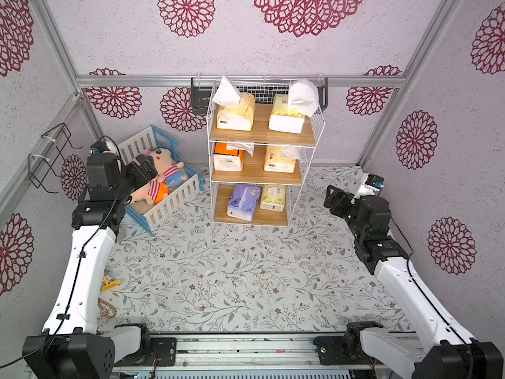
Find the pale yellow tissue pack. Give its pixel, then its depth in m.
(282, 159), 0.837 m
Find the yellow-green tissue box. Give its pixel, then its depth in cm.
(289, 111), 71.7 cm
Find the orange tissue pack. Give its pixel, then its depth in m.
(228, 156), 0.831 m
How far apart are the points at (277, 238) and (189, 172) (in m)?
0.46
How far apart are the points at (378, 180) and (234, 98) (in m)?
0.44
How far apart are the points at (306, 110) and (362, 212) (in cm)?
30.4
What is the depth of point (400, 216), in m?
1.02
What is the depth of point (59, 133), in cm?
83.6
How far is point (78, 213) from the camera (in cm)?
50.0
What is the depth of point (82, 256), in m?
0.45
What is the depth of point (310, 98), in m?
0.72
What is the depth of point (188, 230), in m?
1.02
